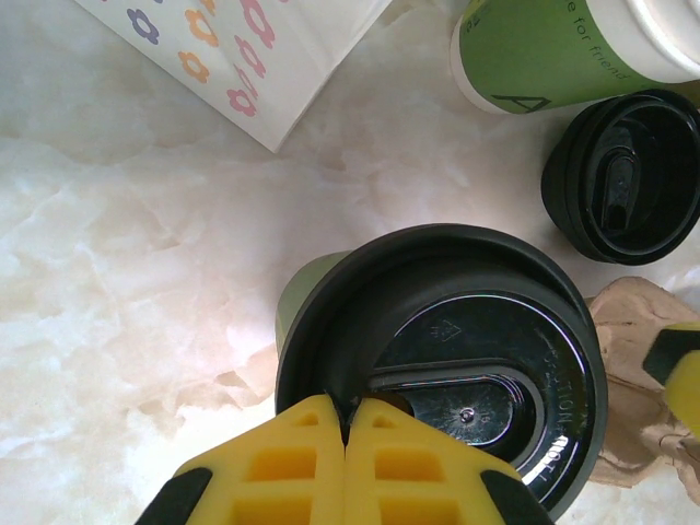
<question>From where this photo was taken, how far away is the pale marble-patterned table at (131, 272)?
A. 36.9 centimetres
B. 71.5 centimetres
C. 19.0 centimetres</question>
<answer>C</answer>
<question>From the camera's point of view, is pixel (286, 413) or pixel (444, 420) farther away?
A. pixel (286, 413)
B. pixel (444, 420)</question>
<answer>B</answer>
<question>need distance the pale marble-patterned table at (131, 272) to pixel (434, 375)
A. 6.8 centimetres
B. 15.0 centimetres</question>
<answer>B</answer>
<question>I want to know how far pixel (286, 413) is from pixel (538, 35).
A. 38.7 centimetres
B. 16.1 centimetres
C. 60.1 centimetres
D. 25.0 centimetres</question>
<answer>B</answer>
<question>Can you tell how far pixel (642, 243) is from the camera?
A. 23.4 centimetres
B. 37.0 centimetres</question>
<answer>A</answer>
<question>Let me know the depth of pixel (538, 35).
A. 68.8 centimetres
B. 15.9 centimetres
C. 7.6 centimetres
D. 33.0 centimetres</question>
<answer>B</answer>
<question>Out of pixel (443, 356) and pixel (93, 359), which is closer in?
A. pixel (443, 356)
B. pixel (93, 359)</question>
<answer>A</answer>
